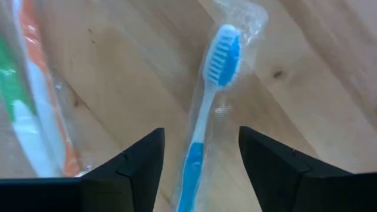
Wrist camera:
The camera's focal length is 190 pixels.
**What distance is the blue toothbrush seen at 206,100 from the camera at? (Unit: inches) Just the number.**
4.4

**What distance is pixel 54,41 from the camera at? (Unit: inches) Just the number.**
4.4

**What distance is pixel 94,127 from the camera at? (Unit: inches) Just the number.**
4.7

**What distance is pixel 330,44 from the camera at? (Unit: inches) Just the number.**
4.0

